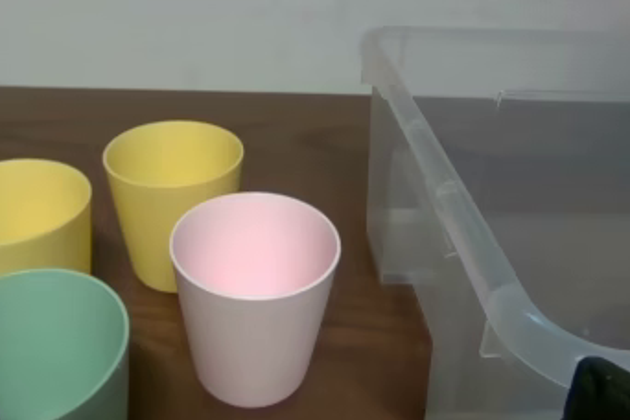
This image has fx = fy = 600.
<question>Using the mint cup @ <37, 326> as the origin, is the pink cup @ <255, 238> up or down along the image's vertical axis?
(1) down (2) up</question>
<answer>2</answer>
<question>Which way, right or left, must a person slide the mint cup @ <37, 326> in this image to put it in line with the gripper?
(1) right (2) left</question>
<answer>1</answer>
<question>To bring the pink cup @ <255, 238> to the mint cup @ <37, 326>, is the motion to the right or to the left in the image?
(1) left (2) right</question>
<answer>1</answer>
